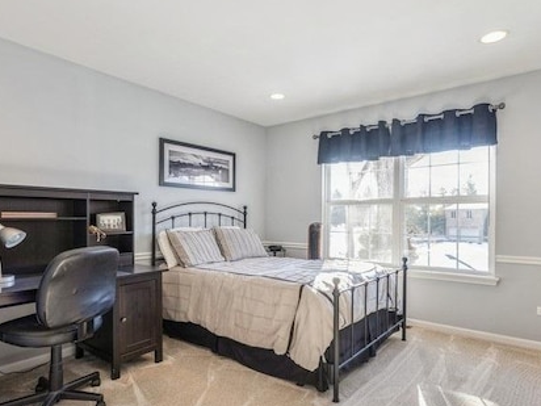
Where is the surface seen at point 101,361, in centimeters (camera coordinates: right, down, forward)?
(-139, 132, 288)

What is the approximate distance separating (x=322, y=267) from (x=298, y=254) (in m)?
1.36

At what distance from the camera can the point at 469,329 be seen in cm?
352

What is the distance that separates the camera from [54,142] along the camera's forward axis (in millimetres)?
2952

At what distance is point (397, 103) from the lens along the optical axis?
404cm

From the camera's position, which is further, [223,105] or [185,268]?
[223,105]

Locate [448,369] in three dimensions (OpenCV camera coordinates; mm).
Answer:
(1385, 1305, 2762)

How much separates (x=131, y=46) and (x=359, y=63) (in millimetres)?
1855

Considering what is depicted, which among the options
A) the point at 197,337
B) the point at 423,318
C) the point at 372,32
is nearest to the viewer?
the point at 372,32

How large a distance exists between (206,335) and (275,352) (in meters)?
0.82

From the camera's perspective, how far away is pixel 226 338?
115 inches

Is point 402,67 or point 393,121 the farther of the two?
point 393,121

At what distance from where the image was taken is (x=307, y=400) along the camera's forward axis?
2.29m

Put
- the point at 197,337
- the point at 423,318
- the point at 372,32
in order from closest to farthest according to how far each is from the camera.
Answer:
1. the point at 372,32
2. the point at 197,337
3. the point at 423,318

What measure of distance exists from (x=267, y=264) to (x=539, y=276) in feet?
8.00

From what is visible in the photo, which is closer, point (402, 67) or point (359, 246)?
point (402, 67)

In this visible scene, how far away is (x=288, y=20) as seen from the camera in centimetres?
246

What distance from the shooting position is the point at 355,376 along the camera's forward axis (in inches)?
104

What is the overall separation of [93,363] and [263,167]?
3.19 m

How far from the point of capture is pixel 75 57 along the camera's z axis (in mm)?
2986

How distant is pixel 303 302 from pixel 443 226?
6.81 feet

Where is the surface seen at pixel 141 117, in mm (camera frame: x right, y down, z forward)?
(-1296, -845, 3613)

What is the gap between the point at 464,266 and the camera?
11.8ft
